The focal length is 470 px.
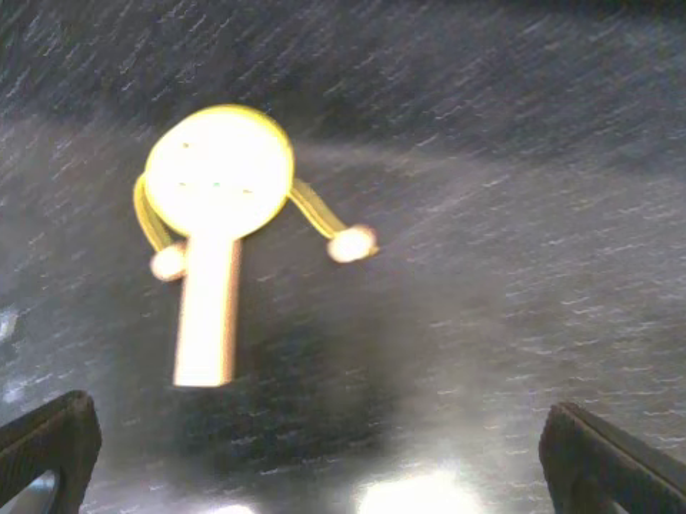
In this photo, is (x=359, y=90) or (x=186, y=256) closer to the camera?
(x=186, y=256)

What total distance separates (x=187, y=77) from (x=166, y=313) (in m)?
0.094

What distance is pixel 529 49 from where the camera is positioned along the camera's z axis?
204mm

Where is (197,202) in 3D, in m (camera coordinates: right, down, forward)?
(-0.049, -0.019, 0.156)

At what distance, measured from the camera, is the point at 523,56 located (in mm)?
203

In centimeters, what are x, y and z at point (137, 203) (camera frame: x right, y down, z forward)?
(-7.6, -2.0, 17.0)

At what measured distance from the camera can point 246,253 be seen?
173 mm

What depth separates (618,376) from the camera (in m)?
0.179

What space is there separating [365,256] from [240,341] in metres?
0.054

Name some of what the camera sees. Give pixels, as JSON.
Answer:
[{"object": "bead cords", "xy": [323, 227]}]

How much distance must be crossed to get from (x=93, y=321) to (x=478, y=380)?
0.459ft

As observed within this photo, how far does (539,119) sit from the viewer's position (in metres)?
0.198

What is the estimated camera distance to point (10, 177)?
169 millimetres

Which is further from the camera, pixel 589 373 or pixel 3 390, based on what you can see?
pixel 589 373

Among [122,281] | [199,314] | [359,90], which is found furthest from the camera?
[359,90]

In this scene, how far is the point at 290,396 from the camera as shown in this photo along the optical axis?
164mm

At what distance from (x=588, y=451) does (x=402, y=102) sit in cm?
14.9

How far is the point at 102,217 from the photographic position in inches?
6.67
